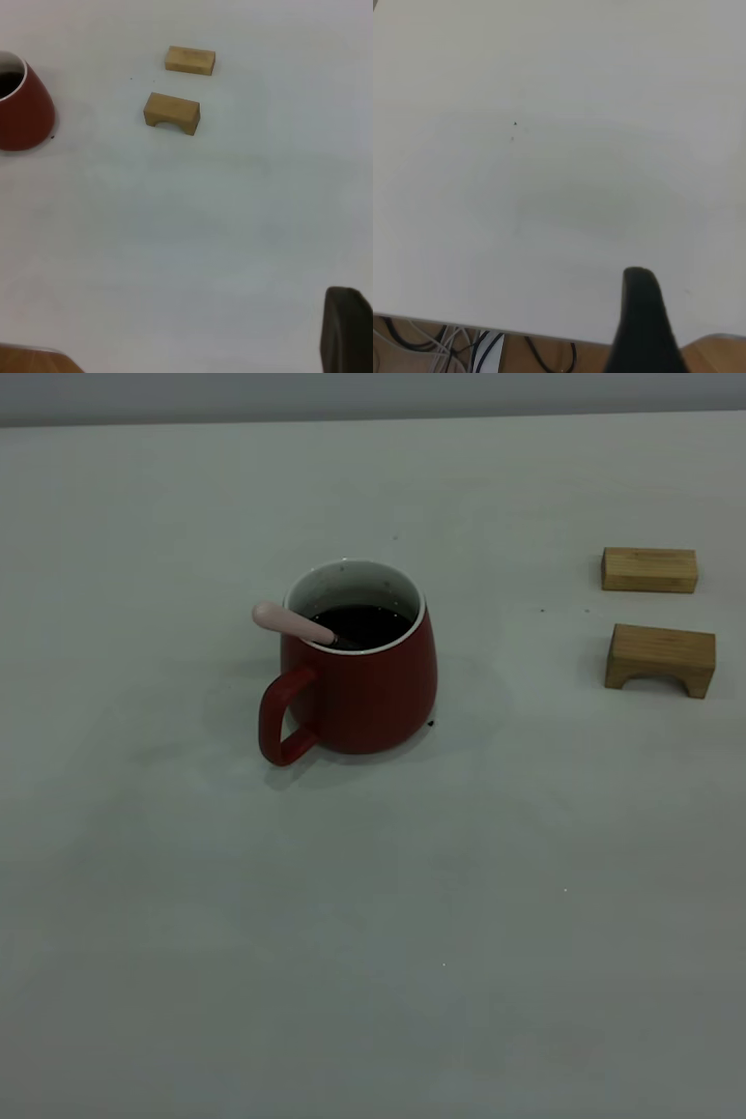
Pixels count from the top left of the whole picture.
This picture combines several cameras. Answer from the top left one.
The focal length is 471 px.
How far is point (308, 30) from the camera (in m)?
0.658
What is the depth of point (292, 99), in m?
0.599
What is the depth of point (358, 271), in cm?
48.9
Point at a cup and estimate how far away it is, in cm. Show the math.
Location: (12, 108)
Endpoints: (5, 51), (5, 150)
Size in pixels = 150 - 51 = 99 px
Real size ~ 11.0 cm
Distance from the camera = focal length * real size / size in pixels = 471 * 11.0 / 99 = 52.3 cm
